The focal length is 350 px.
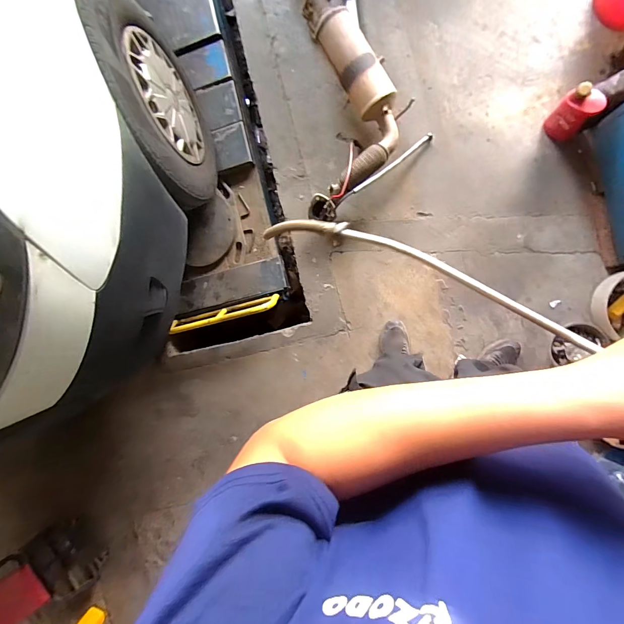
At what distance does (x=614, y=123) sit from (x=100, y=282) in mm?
1537

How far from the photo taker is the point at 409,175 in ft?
4.336

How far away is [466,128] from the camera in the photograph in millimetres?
1284

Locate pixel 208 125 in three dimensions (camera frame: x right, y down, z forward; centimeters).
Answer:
(-44.9, -81.1, 151.6)

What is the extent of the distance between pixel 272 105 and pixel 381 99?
45.9 cm

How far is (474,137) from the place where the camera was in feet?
4.204

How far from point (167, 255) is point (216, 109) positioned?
81.5cm

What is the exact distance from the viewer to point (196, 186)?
1.225 meters

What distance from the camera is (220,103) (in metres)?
1.467

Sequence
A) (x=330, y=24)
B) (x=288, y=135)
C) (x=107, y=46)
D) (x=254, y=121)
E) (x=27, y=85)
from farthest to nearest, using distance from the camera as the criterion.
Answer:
(x=254, y=121)
(x=288, y=135)
(x=330, y=24)
(x=107, y=46)
(x=27, y=85)

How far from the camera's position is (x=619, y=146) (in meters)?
1.073

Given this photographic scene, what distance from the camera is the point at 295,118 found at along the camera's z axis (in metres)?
1.428

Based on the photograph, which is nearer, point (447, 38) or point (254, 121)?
point (447, 38)

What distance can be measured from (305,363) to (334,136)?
93.6cm

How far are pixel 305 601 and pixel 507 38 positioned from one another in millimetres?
1750

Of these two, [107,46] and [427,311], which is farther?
[427,311]

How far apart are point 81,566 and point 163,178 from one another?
1.713 meters

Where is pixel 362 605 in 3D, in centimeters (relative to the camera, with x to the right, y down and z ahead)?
(2.9, 16.7, 19.8)

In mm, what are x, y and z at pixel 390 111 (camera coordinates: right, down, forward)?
(279, -712, 1238)

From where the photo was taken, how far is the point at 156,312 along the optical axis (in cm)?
104.1

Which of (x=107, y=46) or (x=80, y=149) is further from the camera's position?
(x=107, y=46)

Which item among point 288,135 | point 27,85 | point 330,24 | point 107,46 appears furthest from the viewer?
point 288,135

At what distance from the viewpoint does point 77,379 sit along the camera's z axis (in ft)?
2.876
